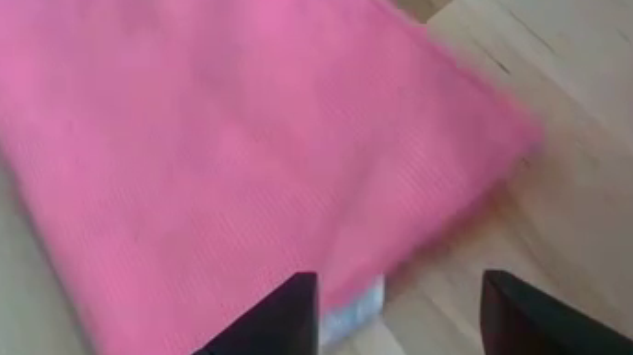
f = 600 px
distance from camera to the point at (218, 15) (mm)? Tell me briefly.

Measured from the camera, the point at (218, 15) is 244 mm away.

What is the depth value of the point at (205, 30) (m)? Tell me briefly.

The distance between the lens and the point at (205, 30) is 0.244 m.

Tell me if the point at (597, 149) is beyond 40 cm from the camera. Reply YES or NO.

NO

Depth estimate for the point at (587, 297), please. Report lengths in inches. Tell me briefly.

The estimated depth of the point at (587, 297) from the camera is 6.2 in.

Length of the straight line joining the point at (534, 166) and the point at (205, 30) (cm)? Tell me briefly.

The point at (534, 166) and the point at (205, 30) are 14.1 cm apart.

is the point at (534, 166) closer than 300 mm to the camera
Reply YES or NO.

YES

